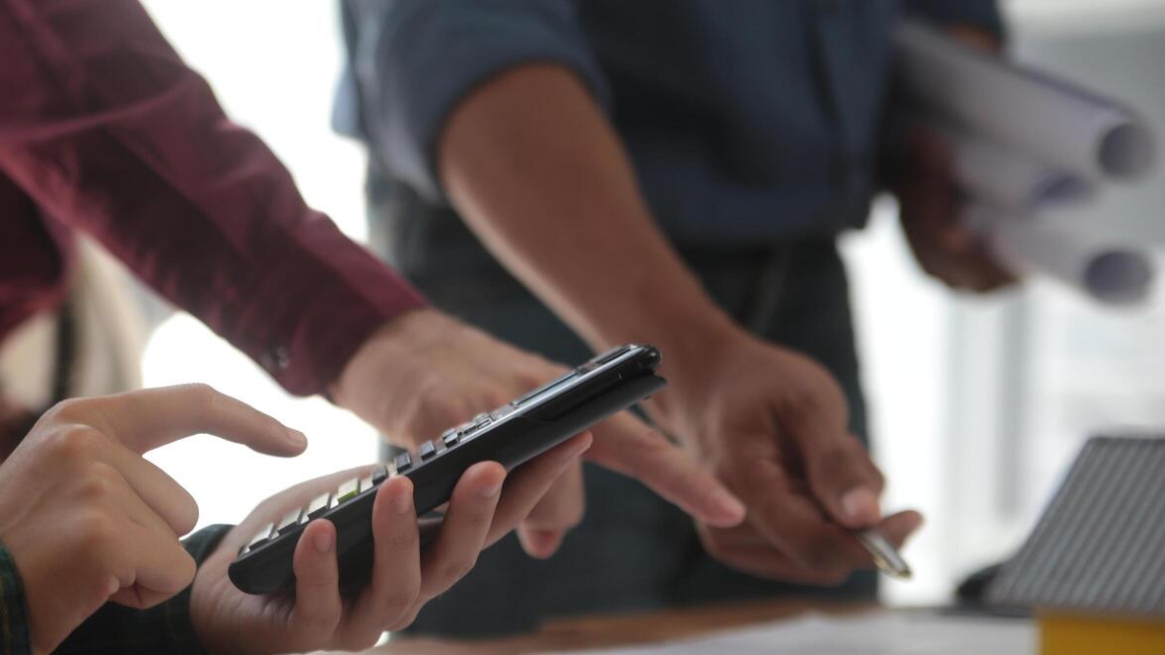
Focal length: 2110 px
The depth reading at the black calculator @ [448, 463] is 0.81 m.
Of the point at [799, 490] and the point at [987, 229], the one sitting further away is the point at [987, 229].
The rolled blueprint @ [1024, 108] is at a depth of 1.27 m.
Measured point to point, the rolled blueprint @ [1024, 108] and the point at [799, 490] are 0.34 m apart.
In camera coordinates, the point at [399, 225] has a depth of 1.32 m.
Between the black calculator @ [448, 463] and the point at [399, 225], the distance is 0.53 m.
